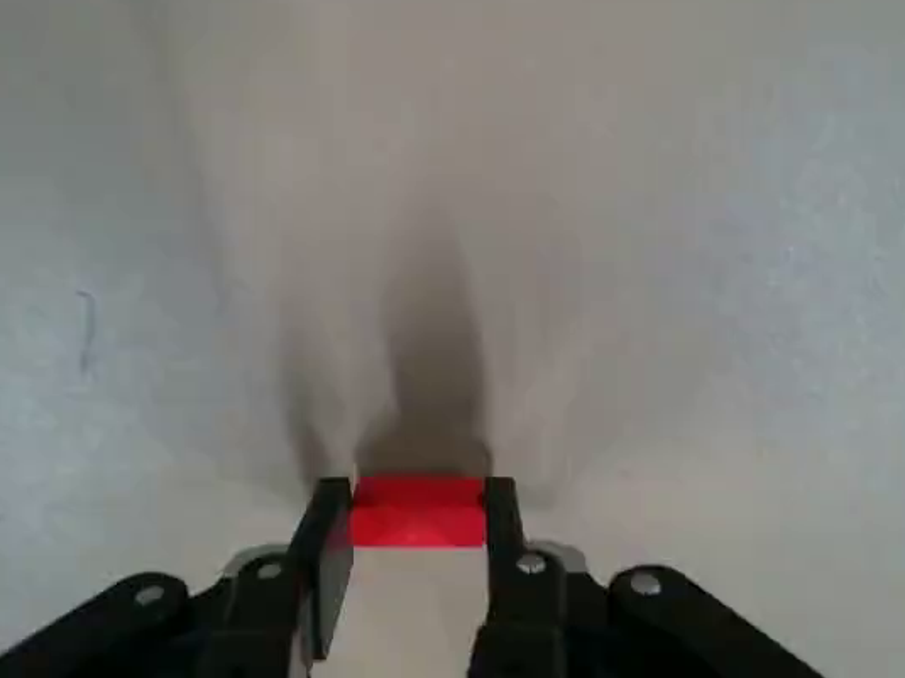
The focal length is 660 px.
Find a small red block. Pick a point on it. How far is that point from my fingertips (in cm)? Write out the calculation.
Where the fingertips would meet: pixel (421, 506), depth ~ 15.6 cm
Small red block: pixel (400, 509), depth ~ 14.9 cm
Forward = object depth - fingertip depth = 14.9 - 15.6 = -0.7 cm
Right of the fingertips ~ -0.4 cm
Down from the fingertips ~ -0.1 cm
Straight-line distance = sqrt(forward**2 + right**2 + down**2) = sqrt((-0.7)**2 + (-0.4)**2 + (-0.1)**2) = 0.8 cm
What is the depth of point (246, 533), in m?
0.171
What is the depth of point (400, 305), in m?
0.153
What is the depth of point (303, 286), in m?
0.153
